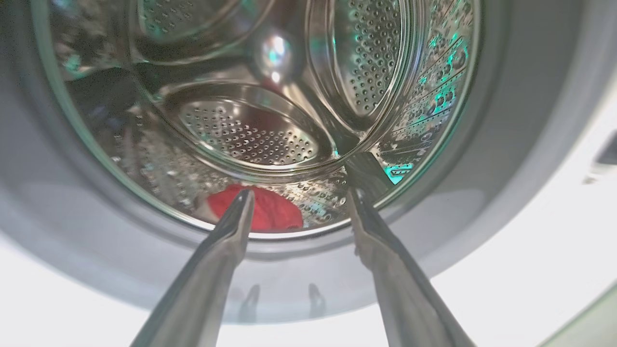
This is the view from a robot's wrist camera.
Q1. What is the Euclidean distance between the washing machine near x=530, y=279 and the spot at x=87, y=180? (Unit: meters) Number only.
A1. 0.369

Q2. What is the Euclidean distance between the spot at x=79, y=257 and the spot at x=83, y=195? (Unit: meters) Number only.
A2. 0.044

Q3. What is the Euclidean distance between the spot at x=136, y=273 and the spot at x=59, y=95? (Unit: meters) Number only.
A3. 0.137

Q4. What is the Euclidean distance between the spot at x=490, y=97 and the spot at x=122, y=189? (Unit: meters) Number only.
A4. 0.293

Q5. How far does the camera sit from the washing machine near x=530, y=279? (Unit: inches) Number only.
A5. 7.6

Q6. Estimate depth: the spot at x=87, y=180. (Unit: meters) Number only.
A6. 0.176

